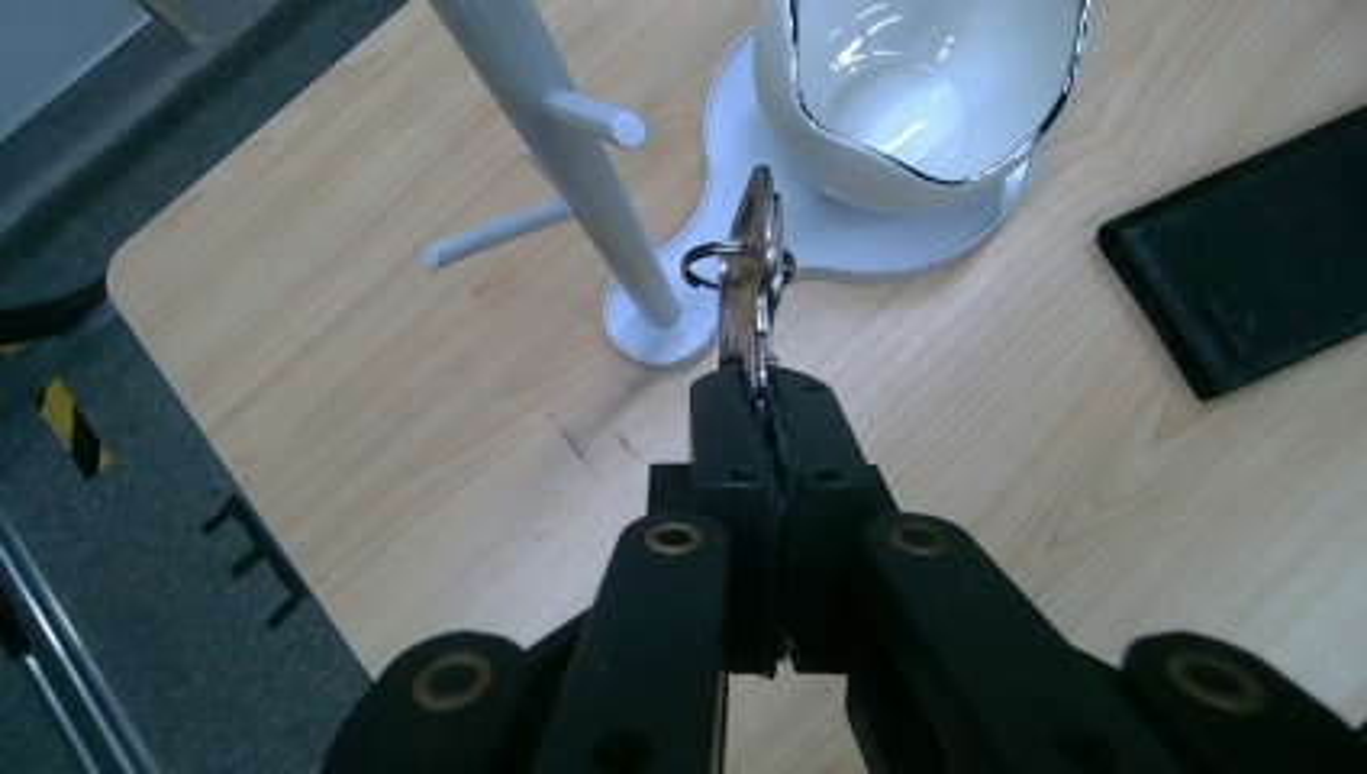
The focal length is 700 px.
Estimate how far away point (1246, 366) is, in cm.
30.8
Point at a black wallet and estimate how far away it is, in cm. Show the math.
Pixel: (1236, 256)
Endpoints: (1229, 170), (1311, 352)
Apparent size = √((1311 - 1229)² + (352 - 170)²) = 200 px
Actual size ≈ 9.2 cm
Distance from the camera = focal length × actual size / apparent size = 700 × 9.2 / 200 = 32.2 cm
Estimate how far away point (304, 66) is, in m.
1.157
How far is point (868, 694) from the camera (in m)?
0.075
